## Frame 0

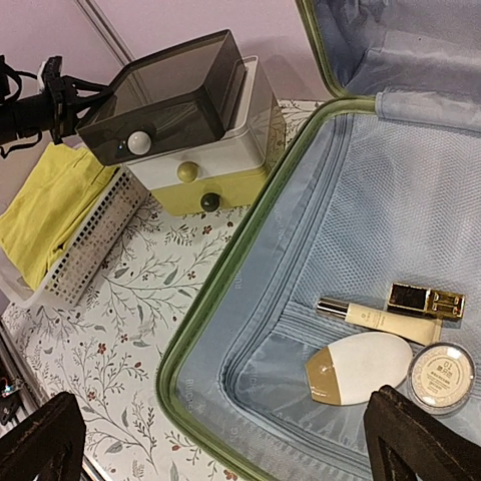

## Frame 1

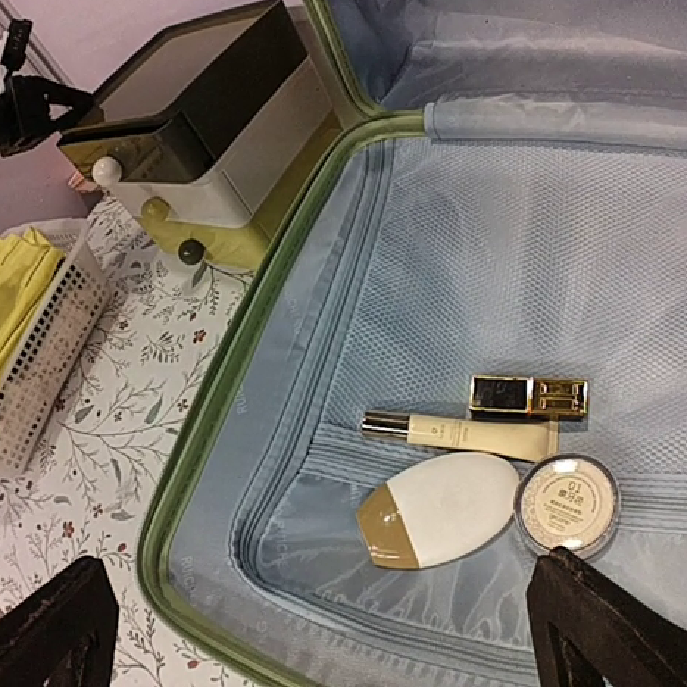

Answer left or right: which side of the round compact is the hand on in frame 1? left
